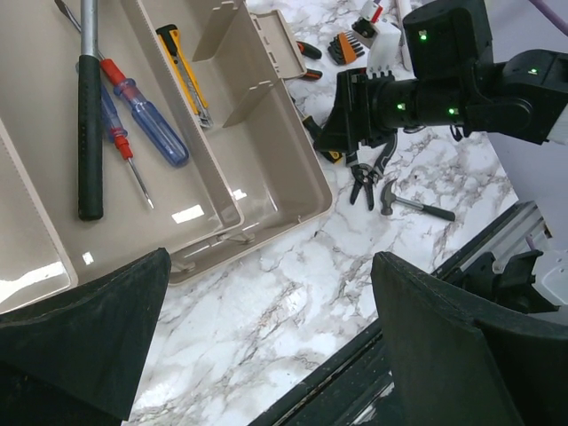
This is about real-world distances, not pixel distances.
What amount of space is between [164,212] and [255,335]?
8.63 inches

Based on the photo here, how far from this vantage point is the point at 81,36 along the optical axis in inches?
10.60

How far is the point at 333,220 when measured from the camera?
526 millimetres

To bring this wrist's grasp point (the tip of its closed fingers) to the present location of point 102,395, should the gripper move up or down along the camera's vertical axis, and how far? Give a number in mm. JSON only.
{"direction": "down", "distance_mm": 30}

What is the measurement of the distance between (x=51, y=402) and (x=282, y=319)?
1.309 ft

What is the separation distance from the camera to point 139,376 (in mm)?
120

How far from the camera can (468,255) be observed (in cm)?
64.4

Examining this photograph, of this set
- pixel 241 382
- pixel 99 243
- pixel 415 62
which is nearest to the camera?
pixel 99 243

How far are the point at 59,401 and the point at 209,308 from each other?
0.353 meters

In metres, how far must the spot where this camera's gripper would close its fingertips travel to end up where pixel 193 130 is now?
0.182

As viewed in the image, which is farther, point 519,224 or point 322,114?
point 519,224

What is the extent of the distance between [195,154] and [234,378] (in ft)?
0.900

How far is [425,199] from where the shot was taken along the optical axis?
62.3 centimetres

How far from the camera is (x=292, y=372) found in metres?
0.451

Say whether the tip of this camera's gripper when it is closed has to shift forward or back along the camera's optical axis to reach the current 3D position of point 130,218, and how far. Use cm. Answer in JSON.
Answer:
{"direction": "forward", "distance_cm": 13.3}

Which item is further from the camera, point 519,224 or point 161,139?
point 519,224

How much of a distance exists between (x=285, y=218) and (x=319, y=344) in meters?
0.180

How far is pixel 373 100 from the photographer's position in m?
0.424

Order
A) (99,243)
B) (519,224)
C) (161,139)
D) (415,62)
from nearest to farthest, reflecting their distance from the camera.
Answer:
1. (99,243)
2. (161,139)
3. (415,62)
4. (519,224)

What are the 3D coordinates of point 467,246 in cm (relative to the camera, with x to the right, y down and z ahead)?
(33.9, 5.4, 64.8)

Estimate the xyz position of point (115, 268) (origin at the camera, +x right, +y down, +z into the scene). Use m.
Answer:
(-0.133, 0.040, 0.269)

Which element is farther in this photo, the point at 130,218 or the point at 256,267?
the point at 256,267

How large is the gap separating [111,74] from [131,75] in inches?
0.82

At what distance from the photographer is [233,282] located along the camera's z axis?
17.36 inches

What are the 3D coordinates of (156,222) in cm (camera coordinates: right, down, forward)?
(-10.9, 0.4, 29.2)

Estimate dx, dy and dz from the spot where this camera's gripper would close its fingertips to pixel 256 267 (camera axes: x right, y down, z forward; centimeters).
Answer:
(-3.2, 4.7, 30.9)

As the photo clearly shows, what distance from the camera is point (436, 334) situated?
86 mm
